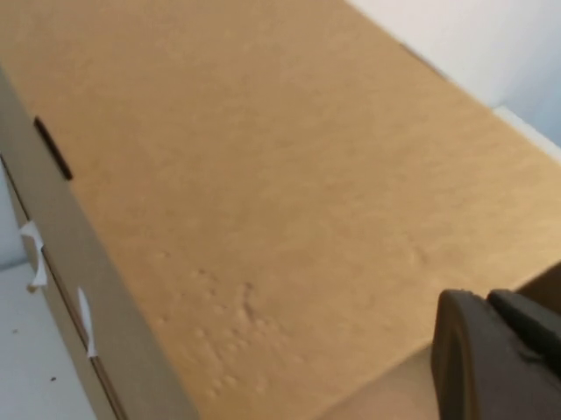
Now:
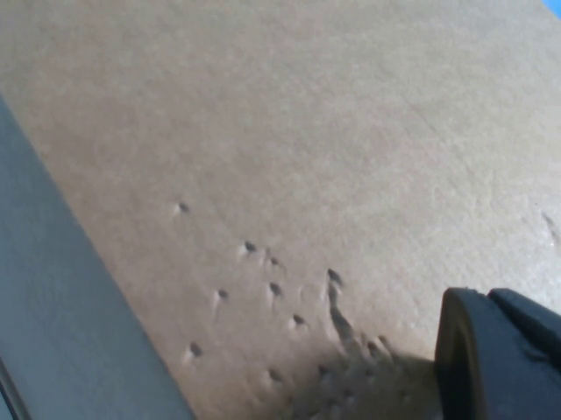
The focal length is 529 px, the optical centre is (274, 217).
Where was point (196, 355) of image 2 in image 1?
[164, 322]
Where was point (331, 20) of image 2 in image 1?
[279, 139]
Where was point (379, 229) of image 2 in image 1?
[283, 261]
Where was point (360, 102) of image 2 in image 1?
[288, 188]
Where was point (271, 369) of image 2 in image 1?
[202, 329]
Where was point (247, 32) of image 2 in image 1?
[220, 156]
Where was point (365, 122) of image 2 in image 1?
[289, 200]
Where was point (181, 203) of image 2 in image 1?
[166, 252]
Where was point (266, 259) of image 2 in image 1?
[209, 278]
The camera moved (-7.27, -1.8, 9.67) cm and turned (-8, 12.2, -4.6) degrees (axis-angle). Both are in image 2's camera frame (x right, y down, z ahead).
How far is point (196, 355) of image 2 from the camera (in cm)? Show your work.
Match in image 1: (164, 322)
Lens distortion: small
With the camera's turn undone = (164, 322) rotated by (8, -12.2, 4.6) degrees = (36, 237)
Disparity in x = 36 - 196 = -160 px
Pixels from centre = 36 - 274 = -238 px
Depth = (focal length · move right - pixels from centre · move ahead) / disparity = (529 · (-7.27) - (-238) · 9.67) / (-160) = (-3845.83 - (-2301.46)) / (-160) = -1544.37 / (-160) = 9.7 cm
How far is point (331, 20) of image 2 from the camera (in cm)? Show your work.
Match in image 1: (279, 139)
Lens distortion: small
With the camera's turn undone = (279, 139) rotated by (8, -12.2, 4.6) degrees = (173, 55)
Disparity in x = 173 - 331 = -158 px
Pixels from centre = 173 - 274 = -101 px
Depth = (focal length · move right - pixels from centre · move ahead) / disparity = (529 · (-7.27) - (-101) · 9.67) / (-158) = (-3845.83 - (-976.67)) / (-158) = -2869.16 / (-158) = 18.2 cm
